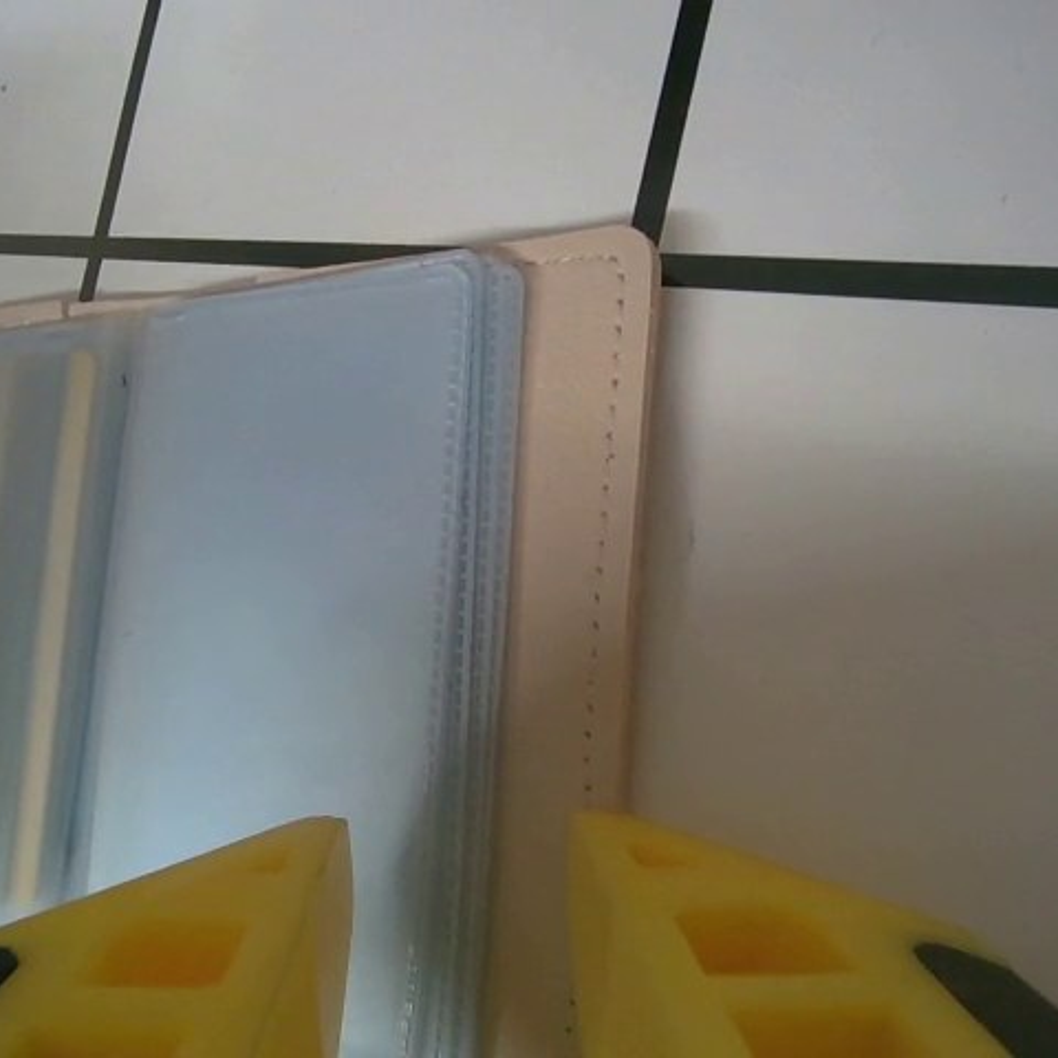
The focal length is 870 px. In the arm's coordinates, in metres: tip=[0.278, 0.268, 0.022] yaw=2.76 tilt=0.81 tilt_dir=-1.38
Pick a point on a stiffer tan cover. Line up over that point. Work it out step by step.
Stiffer tan cover: at (585, 486)
Where the gripper would land: (476, 854)
Gap right in the image ≈ 0.014 m
Gap up in the image ≈ 0.039 m
Image right, in the arm's axes = (cos(yaw), sin(yaw)) = (cos(2.76), sin(2.76)) = (-0.928, 0.372)
Image up, in the arm's axes = (-sin(yaw), cos(yaw)) = (-0.372, -0.928)
Move = gap right · image right + gap up · image up = 0.014 · (-0.928, 0.372) + 0.039 · (-0.372, -0.928) = (-0.028, -0.031) m
Goal = tip + move = (0.278, 0.268) + (-0.028, -0.031) = (0.250, 0.237) m
Distance to move = √((-0.028)² + (-0.031)²) = 0.042 m
Lined up before the move (within 0.02 m)? 0.042 ≥ 0.02, so no
